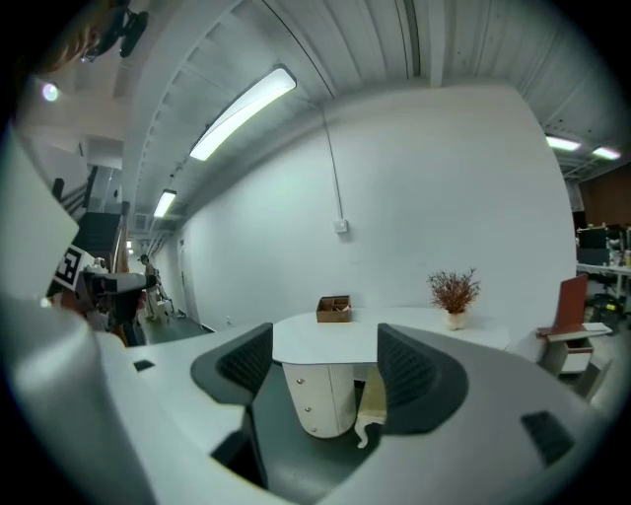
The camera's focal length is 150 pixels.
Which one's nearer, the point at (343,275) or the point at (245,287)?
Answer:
point at (343,275)
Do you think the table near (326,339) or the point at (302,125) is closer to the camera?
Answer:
table near (326,339)
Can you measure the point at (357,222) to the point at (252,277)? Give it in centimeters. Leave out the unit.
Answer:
117.8
